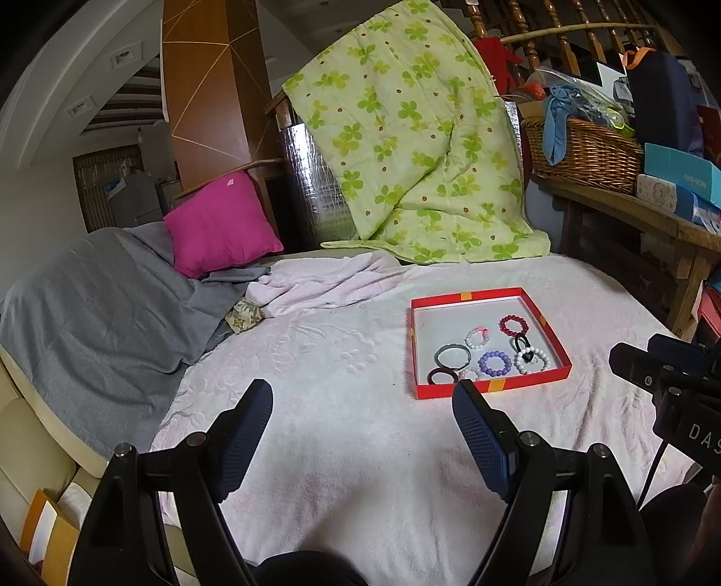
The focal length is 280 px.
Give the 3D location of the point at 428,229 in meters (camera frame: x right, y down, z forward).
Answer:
(0.251, -0.297, 0.972)

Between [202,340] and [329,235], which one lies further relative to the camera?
[329,235]

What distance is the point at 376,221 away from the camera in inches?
41.25

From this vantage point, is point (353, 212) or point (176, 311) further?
point (353, 212)

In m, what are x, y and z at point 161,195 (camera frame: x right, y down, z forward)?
(-3.193, -1.839, 3.329)

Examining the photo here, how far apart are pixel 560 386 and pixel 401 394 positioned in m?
0.269

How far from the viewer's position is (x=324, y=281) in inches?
30.36

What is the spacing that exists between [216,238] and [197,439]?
2.961ft

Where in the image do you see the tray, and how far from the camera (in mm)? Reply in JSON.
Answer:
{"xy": [491, 386], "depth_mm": 377}

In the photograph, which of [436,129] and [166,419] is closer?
[166,419]

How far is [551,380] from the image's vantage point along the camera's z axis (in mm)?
361

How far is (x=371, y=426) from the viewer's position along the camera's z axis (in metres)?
0.385

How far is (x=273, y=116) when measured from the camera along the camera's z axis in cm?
103.7

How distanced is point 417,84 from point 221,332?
3.735ft

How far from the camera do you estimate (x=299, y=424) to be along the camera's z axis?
409 mm

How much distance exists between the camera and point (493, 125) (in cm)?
83.3

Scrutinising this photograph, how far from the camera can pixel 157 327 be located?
0.611 meters

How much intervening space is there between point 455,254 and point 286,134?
0.874m
